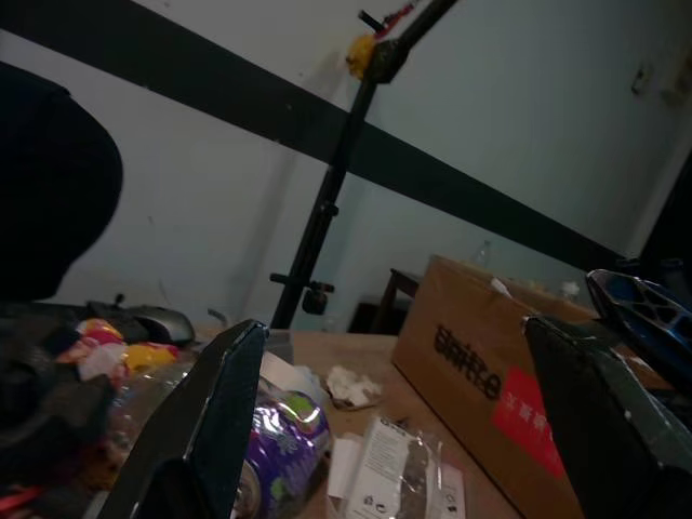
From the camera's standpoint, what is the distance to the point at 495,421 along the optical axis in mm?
449

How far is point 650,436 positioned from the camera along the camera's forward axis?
6.7 cm

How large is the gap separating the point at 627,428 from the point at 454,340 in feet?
1.54

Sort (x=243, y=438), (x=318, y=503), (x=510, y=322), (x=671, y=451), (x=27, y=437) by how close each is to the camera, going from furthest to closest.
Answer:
(x=510, y=322)
(x=318, y=503)
(x=27, y=437)
(x=243, y=438)
(x=671, y=451)

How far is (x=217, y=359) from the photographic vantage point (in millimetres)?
85

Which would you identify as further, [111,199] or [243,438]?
[111,199]

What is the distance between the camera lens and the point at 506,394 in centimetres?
44.0

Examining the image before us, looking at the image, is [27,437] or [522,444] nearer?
[27,437]

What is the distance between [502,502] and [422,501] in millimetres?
148

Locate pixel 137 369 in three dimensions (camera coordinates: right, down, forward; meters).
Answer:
(-0.144, 0.075, 0.297)

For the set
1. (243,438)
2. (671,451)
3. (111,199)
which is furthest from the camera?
(111,199)

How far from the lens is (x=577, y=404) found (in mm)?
83

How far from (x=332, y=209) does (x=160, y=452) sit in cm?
122.7

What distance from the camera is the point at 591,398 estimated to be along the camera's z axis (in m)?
0.08

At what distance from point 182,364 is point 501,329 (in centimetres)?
31.8

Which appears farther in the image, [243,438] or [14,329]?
[14,329]

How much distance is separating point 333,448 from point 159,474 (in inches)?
12.39

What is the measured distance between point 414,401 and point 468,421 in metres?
0.09

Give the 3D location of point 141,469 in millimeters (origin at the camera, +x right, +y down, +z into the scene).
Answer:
(-31, 31, 64)

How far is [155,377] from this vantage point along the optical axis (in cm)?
27.8

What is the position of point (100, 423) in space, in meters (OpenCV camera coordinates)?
(-0.143, 0.094, 0.250)

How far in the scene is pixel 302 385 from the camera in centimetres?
36.2

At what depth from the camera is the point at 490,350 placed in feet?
1.54
